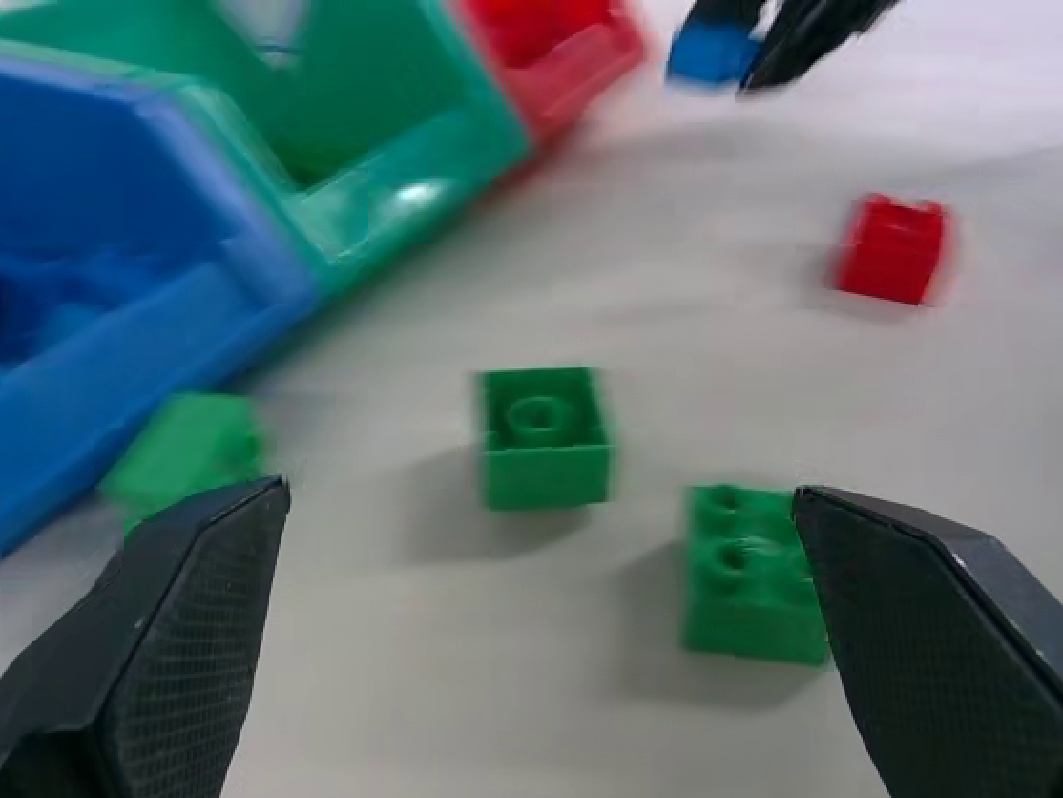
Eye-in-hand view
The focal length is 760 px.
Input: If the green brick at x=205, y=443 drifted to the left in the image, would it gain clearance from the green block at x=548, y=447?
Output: Yes
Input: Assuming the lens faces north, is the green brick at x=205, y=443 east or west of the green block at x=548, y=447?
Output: West
